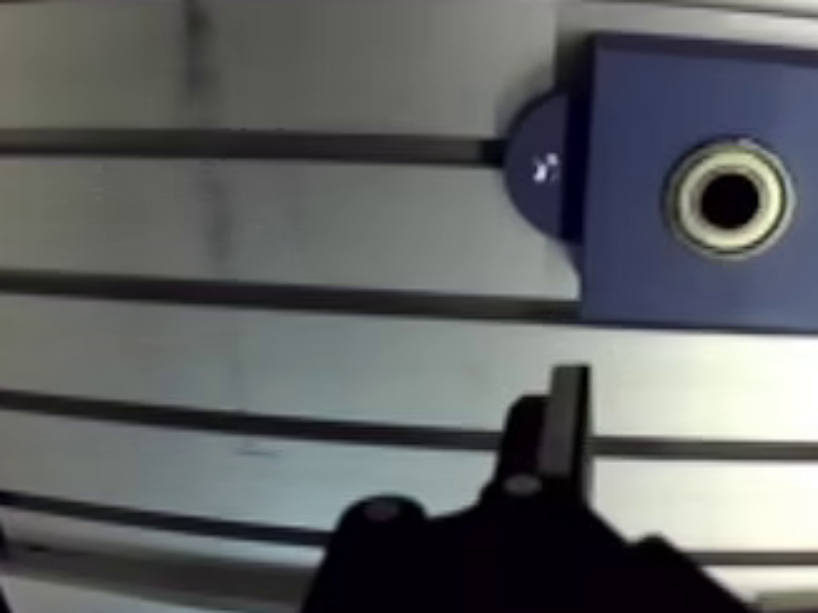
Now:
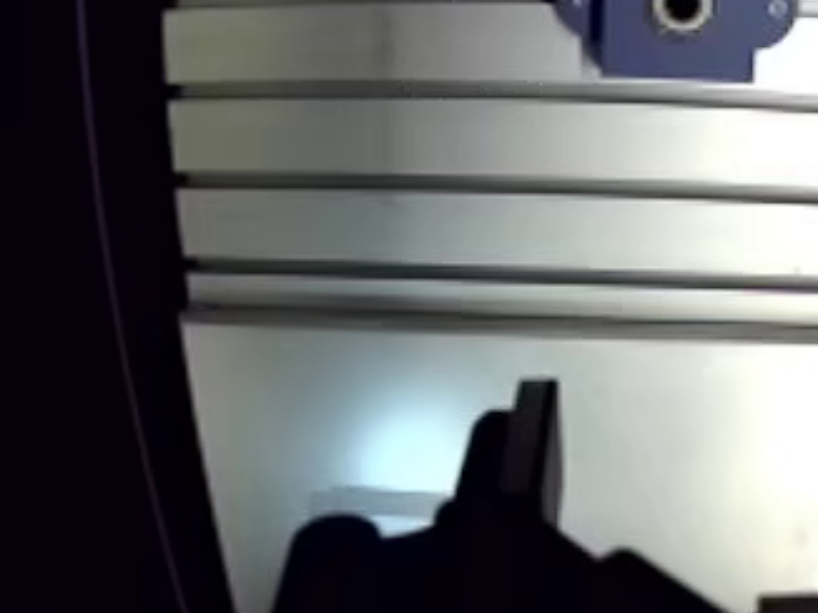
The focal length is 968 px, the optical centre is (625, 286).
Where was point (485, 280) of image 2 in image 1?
hidden
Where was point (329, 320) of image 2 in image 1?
[189, 587]
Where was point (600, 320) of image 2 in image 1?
hidden
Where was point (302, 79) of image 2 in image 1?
[100, 271]
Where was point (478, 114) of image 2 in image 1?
[375, 337]
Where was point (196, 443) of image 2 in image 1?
out of view
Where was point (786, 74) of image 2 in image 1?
out of view
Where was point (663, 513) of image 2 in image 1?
out of view
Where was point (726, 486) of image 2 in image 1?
out of view
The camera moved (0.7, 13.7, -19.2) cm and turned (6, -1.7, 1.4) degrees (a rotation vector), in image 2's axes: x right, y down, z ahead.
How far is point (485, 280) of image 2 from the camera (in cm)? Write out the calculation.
Same point in image 1: hidden, so can't triangulate
Estimated depth ≈ 52.1 cm
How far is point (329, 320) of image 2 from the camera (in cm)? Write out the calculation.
Same point in image 1: (189, 587)
Lens distortion: too large to triangulate
Estimated depth ≈ 51.7 cm
